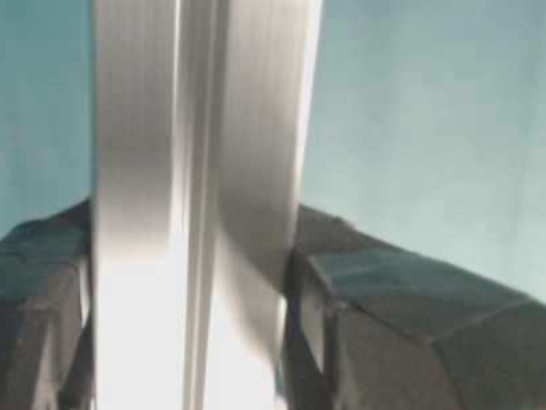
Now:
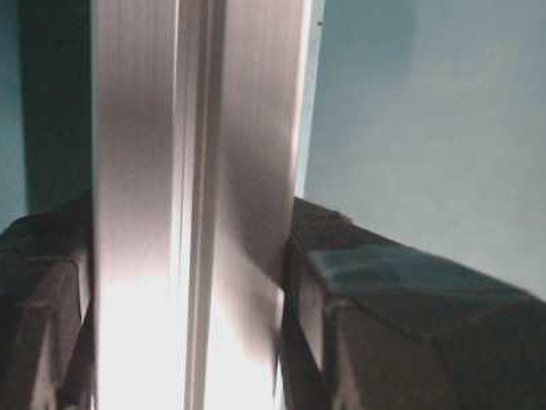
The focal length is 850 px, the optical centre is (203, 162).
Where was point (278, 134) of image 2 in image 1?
moved
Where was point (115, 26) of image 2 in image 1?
moved
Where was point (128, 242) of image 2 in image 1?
moved
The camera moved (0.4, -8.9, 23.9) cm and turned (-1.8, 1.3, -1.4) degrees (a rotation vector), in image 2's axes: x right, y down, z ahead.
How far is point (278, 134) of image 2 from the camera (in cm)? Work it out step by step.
Match in image 1: it moved, so can't triangulate
Depth by eye ≈ 11.4 cm
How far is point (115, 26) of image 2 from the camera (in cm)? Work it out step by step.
Match in image 1: it moved, so can't triangulate
Depth by eye ≈ 10.8 cm
